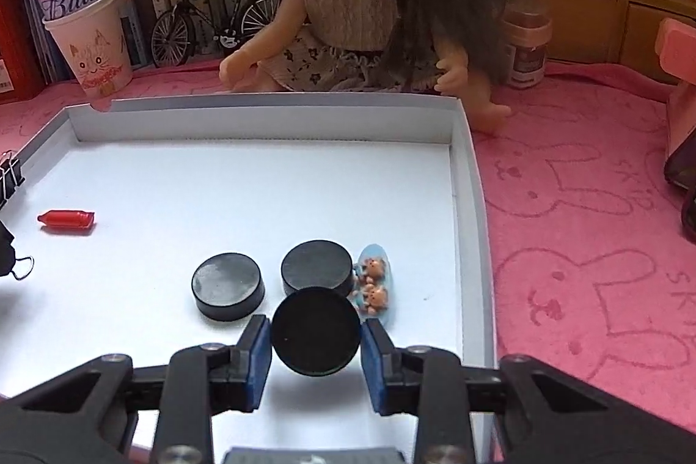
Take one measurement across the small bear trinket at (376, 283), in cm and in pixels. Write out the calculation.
Physical span ≈ 1.6 cm
Edge pixels: (355, 281), (392, 285)
Span in pixels = √((392 - 355)² + (285 - 281)²) = 37 px
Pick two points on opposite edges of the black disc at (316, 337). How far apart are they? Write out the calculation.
Physical span ≈ 3.0 cm
Edge pixels: (316, 287), (316, 376)
Span in pixels = 376 - 287 = 89 px
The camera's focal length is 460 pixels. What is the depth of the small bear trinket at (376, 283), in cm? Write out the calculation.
Depth = focal length × physical span / span in pixels = 460 × 1.6 / 37 = 19.9 cm
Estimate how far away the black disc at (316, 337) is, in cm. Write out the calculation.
Depth = focal length × physical span / span in pixels = 460 × 3.0 / 89 = 15.5 cm
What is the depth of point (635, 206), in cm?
23.0
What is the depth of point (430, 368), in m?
0.087
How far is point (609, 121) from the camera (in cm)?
30.0
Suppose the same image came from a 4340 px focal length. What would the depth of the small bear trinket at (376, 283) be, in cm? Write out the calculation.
Depth = focal length × physical span / span in pixels = 4340 × 1.6 / 37 = 187.7 cm
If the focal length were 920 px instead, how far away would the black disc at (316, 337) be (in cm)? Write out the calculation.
Depth = focal length × physical span / span in pixels = 920 × 3.0 / 89 = 31.0 cm
